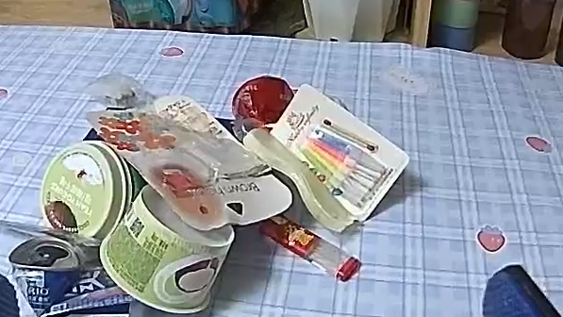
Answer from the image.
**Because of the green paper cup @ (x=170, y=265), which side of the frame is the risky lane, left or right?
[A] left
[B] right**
A

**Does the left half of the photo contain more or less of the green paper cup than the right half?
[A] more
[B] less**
A

